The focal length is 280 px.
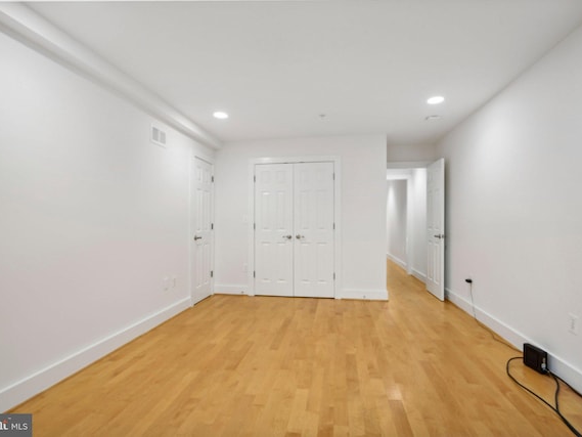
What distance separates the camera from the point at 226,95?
299 centimetres

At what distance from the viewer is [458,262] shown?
396 centimetres

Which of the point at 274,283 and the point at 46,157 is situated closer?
the point at 46,157

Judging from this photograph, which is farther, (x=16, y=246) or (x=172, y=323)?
(x=172, y=323)

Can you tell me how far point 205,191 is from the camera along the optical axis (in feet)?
14.5

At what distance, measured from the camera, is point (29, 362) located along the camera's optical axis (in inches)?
73.6

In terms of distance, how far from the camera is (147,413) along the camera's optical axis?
174 centimetres

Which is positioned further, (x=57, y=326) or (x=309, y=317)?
(x=309, y=317)

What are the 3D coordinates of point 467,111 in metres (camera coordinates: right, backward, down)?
(2.19, -3.47, -1.33)

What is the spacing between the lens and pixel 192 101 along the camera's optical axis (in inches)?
124

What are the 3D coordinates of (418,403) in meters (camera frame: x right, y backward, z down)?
(0.85, -1.85, 1.22)

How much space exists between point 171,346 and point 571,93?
3.95m

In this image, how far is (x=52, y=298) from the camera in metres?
2.03

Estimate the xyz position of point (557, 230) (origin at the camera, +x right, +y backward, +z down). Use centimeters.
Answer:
(208, -219, 10)

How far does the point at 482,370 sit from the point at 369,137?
10.8 feet

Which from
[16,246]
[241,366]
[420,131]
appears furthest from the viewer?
[420,131]

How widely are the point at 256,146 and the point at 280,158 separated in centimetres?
47

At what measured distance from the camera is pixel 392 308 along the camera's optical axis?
3.92 m

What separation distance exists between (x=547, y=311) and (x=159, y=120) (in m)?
4.24

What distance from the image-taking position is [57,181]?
208 centimetres

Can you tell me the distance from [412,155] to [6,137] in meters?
5.19

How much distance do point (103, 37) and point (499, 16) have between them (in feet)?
9.04

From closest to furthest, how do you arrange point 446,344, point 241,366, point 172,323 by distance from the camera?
point 241,366 < point 446,344 < point 172,323
